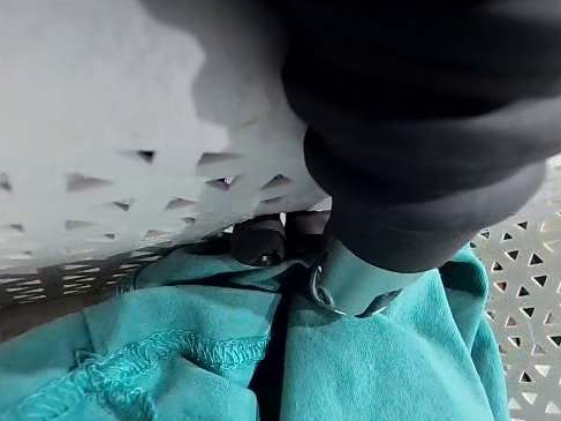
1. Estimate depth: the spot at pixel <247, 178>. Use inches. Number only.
3.0
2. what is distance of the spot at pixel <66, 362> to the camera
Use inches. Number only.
3.0
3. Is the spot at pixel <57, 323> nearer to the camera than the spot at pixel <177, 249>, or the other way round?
spot at pixel <57, 323>
